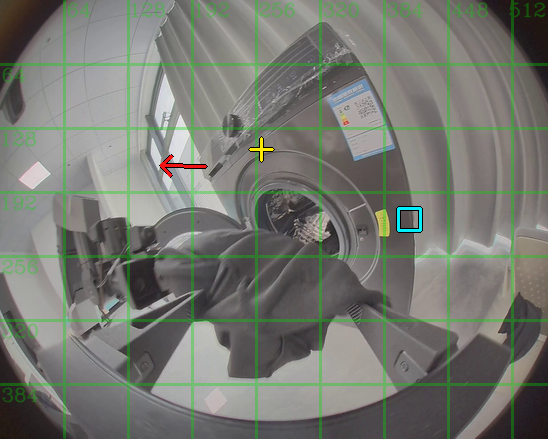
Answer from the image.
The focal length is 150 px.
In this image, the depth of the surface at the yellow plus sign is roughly 31.6cm.
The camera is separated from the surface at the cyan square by 19.4cm.
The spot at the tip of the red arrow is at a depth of 264.3cm.
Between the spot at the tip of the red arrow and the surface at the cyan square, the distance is 380.4cm.
